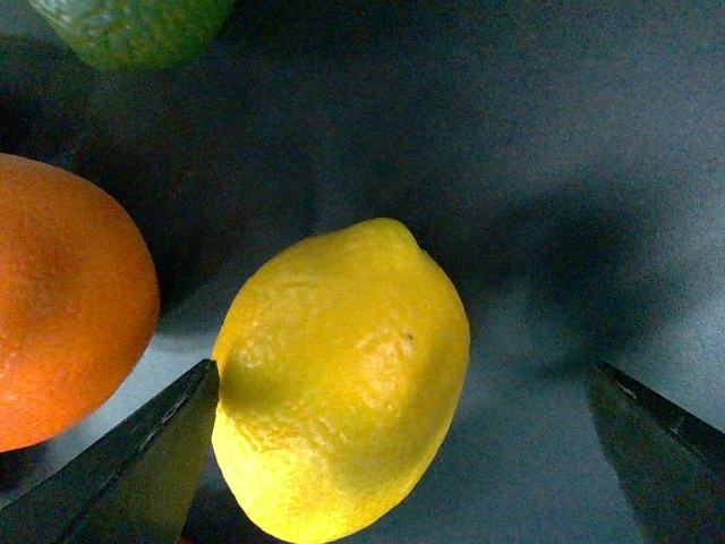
(1) How much more must the gripper move forward for its fingers to be level with the green fruit near (126, 27)? A rough figure will do. Tell me briefly.
Solution: It's 49 mm.
(2) Hey, is the hand aimed at the green fruit near (126, 27) to within about 40 mm? Answer yes or no.
Solution: No.
(3) The black shelf tray near (543, 171): lateral and vertical shift needed to align the TCP? A rough figure will do. Tell me briefly.
Solution: You'd go 44 mm right and 31 mm up.
(4) how much to move the arm left or right and up or down so it lines up with the orange near (58, 307)
A rough figure will do. Tell me briefly.
Solution: Roughly 90 mm left and 3 mm up.
(5) Estimate the straight-line distance from the gripper tips to the lemon near (339, 380). A rough figure will do. Tell me briefly.
Solution: 15 mm, roughly.
(6) In the direction the fingers point, how far is the black shelf tray near (543, 171) ahead of the jaws? A rough figure will do. Tell me briefly.
Solution: Roughly 52 mm ahead of the tips.
